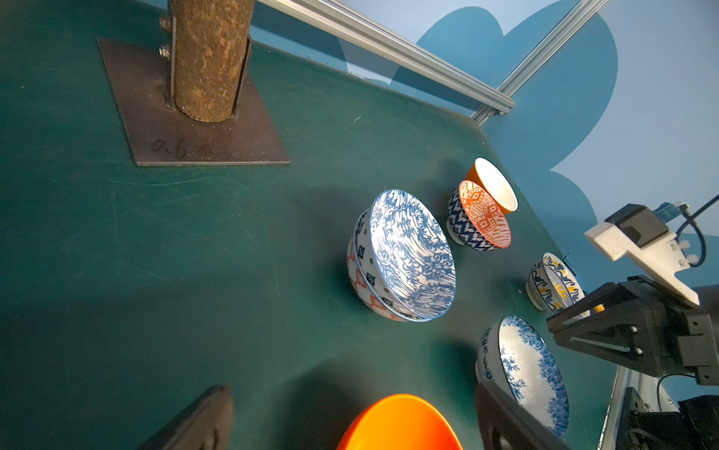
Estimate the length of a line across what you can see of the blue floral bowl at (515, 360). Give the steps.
Actual span ≈ 11.9 cm
Opposite edges: (482, 336), (567, 397)
Span in pixels = √((567 − 482)² + (397 − 336)²) = 105 px
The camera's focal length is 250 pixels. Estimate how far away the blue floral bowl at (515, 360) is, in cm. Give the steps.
Depth = focal length × actual span / span in pixels = 250 × 11.9 / 105 = 28.3 cm
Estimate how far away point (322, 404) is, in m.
0.197
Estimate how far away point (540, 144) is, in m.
0.662
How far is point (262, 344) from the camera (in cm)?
19.4
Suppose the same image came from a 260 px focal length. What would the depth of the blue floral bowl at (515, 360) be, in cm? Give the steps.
Depth = focal length × actual span / span in pixels = 260 × 11.9 / 105 = 29.5 cm
